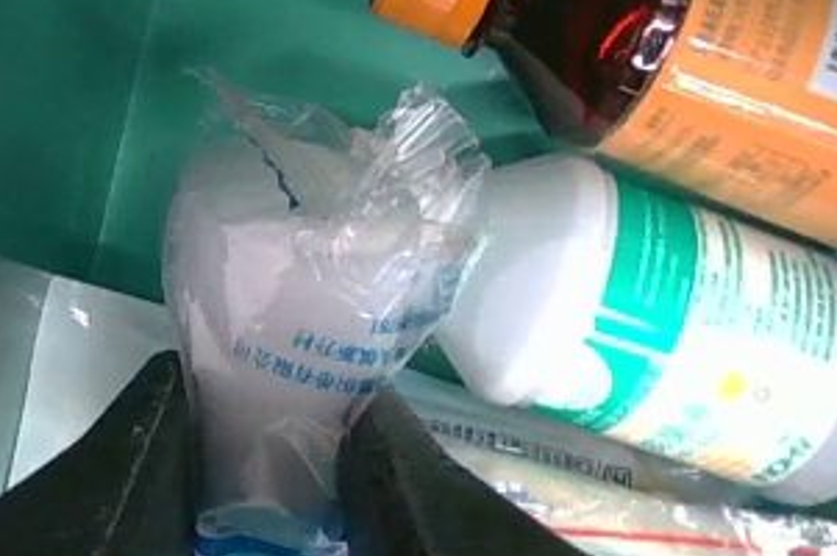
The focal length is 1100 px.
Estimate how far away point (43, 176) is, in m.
0.18
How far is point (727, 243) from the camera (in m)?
0.17
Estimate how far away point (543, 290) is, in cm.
17.3
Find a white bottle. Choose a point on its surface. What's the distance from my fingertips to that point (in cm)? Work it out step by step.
Where the fingertips would meet: at (272, 383), depth: about 14.9 cm
White bottle: at (629, 312), depth: about 17.1 cm
Forward = object depth - fingertip depth = 17.1 - 14.9 = 2.2 cm
Right of the fingertips: about 5.6 cm
Down from the fingertips: about -0.8 cm
Total distance = sqrt(forward^2 + right^2 + down^2) = sqrt(2.2^2 + 5.6^2 + (-0.8)^2) = 6.1 cm
